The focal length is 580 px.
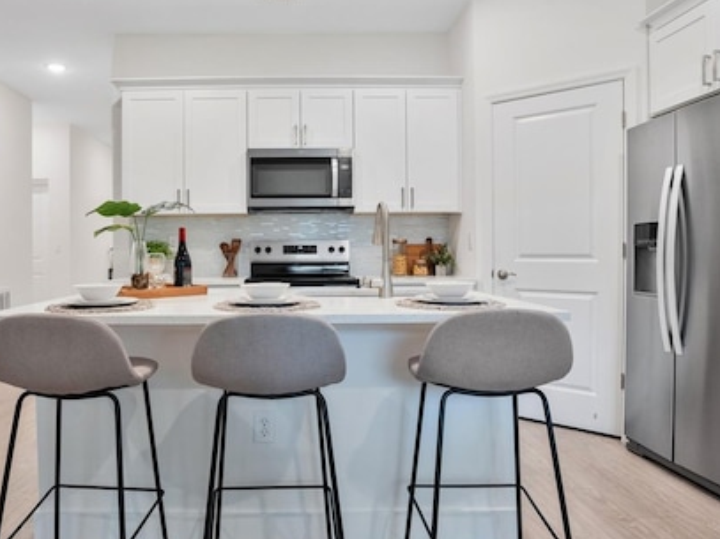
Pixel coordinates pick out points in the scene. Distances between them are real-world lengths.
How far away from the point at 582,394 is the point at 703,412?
89 centimetres

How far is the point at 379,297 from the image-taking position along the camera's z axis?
2242mm

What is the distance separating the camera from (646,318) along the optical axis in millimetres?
3068

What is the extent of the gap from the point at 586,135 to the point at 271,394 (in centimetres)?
268

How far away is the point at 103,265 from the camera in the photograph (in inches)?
318

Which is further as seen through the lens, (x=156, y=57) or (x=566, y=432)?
(x=156, y=57)

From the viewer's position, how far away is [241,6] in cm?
378

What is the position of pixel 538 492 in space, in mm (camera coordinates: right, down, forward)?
(752, 955, 2633)

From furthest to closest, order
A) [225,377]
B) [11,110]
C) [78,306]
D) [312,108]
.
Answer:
[11,110] > [312,108] > [78,306] > [225,377]

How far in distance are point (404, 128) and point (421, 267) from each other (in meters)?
1.01

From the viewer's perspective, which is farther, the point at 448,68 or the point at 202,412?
the point at 448,68

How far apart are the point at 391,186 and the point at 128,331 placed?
101 inches

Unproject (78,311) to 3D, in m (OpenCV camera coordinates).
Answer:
(-0.90, 0.14, 1.77)

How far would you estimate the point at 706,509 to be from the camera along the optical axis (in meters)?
2.56

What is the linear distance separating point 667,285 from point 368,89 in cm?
233

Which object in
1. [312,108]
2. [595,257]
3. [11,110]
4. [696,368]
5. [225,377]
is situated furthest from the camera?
[11,110]

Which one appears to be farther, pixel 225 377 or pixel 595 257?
pixel 595 257

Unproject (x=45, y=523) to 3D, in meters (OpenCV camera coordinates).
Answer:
(-1.12, 0.90, 1.96)

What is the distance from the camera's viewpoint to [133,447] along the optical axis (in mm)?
1971

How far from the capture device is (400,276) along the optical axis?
165 inches

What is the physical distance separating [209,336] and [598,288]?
2588 millimetres

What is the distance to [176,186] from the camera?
4039 mm

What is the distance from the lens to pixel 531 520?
237 cm
